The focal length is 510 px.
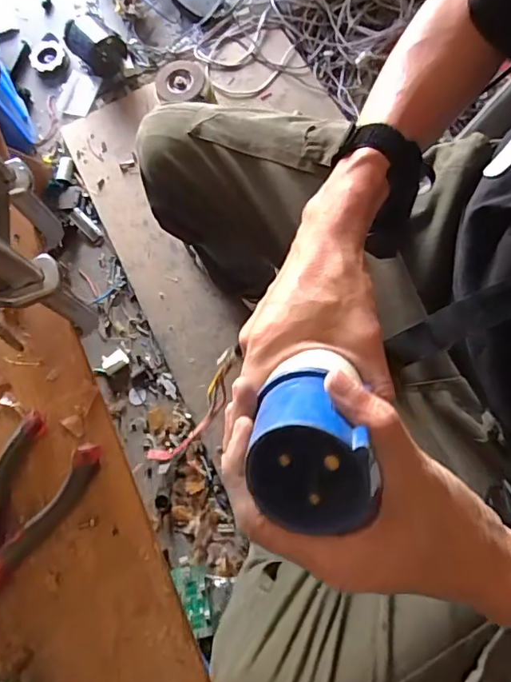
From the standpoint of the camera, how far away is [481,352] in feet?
1.453

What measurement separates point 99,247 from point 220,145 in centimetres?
68.7

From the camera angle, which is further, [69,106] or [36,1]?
[36,1]

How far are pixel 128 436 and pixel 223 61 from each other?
906mm

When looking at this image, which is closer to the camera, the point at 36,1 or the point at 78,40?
the point at 78,40

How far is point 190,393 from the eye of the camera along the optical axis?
3.376 feet

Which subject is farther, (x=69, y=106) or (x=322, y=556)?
(x=69, y=106)

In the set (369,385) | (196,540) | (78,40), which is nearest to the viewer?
(369,385)

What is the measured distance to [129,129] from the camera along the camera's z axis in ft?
3.862

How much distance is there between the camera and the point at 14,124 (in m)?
1.103

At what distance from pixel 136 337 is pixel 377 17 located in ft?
3.345

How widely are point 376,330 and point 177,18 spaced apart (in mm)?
1279

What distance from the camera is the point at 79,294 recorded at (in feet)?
3.608

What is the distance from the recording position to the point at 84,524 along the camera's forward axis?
32.4 cm

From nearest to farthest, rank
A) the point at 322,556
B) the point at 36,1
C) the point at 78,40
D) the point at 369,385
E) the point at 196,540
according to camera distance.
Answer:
the point at 322,556 → the point at 369,385 → the point at 196,540 → the point at 78,40 → the point at 36,1

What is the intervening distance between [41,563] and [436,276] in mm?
402

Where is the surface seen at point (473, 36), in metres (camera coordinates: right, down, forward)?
(0.151, -0.216, 0.336)

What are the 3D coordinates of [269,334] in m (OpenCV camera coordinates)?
(0.006, -0.008, 0.301)

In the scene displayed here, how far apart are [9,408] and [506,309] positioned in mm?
377

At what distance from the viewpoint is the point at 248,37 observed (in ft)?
3.857

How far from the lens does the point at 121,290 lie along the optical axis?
1.101 m

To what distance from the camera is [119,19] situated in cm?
118.9

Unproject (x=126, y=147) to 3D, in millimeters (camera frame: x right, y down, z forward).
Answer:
(-315, -474, 1145)
